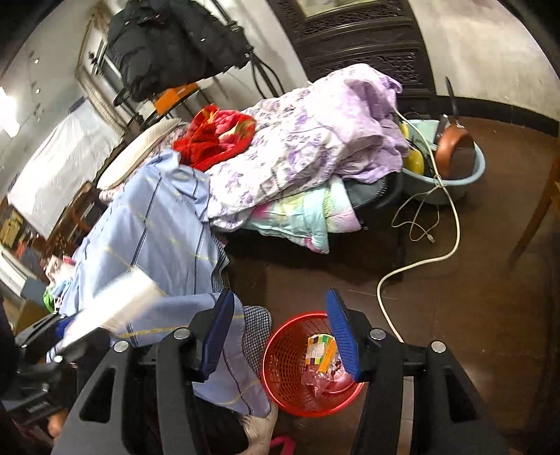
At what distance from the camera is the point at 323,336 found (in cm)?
46.0

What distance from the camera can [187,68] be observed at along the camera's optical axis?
0.693 m

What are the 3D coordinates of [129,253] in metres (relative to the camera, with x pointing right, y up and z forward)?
(-0.267, -0.025, 0.311)

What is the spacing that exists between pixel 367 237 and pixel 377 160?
0.364m

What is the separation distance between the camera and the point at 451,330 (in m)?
0.372

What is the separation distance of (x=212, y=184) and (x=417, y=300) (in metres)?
0.628

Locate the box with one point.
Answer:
(115,308)

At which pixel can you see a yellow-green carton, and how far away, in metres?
(320,350), 0.456 metres

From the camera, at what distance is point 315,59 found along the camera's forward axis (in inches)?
28.63

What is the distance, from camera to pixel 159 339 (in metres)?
0.239

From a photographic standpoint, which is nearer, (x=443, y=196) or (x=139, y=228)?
(x=139, y=228)

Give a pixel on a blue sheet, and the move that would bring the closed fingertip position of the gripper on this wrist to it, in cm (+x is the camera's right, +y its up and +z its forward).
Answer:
(157, 231), offset (-27.2, 5.3, 28.7)

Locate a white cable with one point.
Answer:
(413, 265)

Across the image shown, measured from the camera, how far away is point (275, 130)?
66.7 cm

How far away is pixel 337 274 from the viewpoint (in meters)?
0.620

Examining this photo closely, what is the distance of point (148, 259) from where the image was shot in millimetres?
352

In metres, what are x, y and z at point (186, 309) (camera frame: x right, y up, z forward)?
(-0.151, -0.113, 0.306)

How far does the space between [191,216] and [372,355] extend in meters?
0.559

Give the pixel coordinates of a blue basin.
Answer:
(469, 179)

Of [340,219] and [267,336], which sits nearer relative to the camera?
[340,219]

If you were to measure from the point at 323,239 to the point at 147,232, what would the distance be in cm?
36.1

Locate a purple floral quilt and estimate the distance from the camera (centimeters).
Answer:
(307,140), 32.3 centimeters

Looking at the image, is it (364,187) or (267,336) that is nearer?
(364,187)
